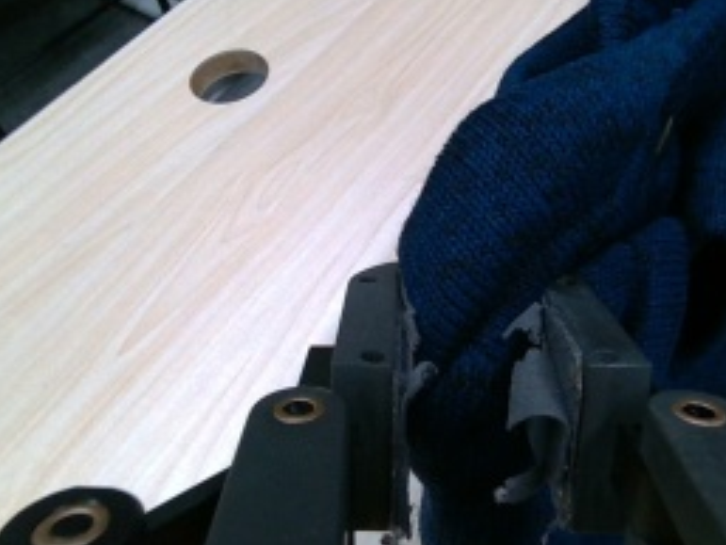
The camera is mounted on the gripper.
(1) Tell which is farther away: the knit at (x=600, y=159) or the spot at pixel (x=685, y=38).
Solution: spot at pixel (x=685, y=38)
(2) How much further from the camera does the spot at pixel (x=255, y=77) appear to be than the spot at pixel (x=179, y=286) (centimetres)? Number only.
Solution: 8.6
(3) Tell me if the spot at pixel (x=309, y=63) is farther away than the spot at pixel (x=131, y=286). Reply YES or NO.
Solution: YES
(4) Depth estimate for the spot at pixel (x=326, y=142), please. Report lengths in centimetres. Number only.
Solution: 34.6
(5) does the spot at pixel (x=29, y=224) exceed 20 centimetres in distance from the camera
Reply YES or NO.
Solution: YES
